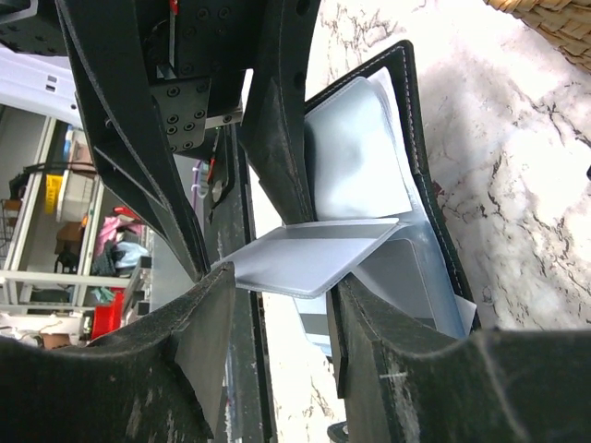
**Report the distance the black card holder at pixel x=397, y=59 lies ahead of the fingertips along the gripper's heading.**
64 mm

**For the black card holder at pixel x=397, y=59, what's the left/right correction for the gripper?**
right 46 mm

